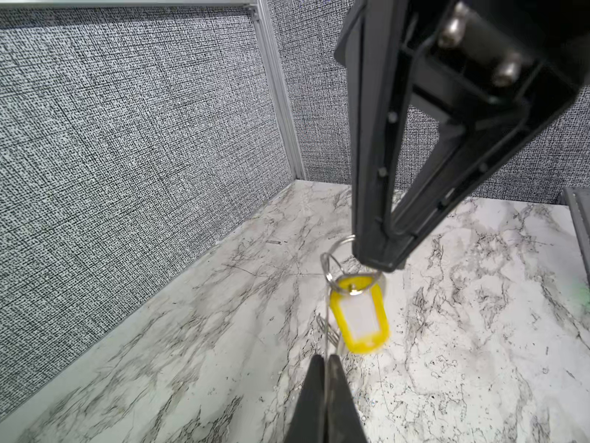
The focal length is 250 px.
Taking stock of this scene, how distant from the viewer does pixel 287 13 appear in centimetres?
66.6

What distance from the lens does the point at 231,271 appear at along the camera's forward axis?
55.2cm

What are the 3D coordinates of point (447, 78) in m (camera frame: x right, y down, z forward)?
(0.047, -0.041, 0.071)

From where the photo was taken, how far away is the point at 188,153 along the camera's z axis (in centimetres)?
62.5

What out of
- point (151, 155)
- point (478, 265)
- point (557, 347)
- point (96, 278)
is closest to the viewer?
point (557, 347)

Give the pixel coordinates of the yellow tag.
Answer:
(361, 320)

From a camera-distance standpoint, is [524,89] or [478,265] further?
[478,265]

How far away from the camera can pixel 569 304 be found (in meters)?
0.298

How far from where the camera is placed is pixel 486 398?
0.250 metres

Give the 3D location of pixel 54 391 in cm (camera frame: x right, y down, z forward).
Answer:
(-37.4, 25.0, 43.0)

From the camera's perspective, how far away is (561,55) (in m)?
0.061

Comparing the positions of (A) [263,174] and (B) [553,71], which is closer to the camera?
(B) [553,71]

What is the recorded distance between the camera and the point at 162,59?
55.4 cm

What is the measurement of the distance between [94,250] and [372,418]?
0.546 metres

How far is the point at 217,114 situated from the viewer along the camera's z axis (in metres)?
0.667

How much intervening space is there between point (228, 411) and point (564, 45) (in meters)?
0.412

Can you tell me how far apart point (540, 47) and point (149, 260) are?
2.158ft

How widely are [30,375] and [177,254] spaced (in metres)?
0.284
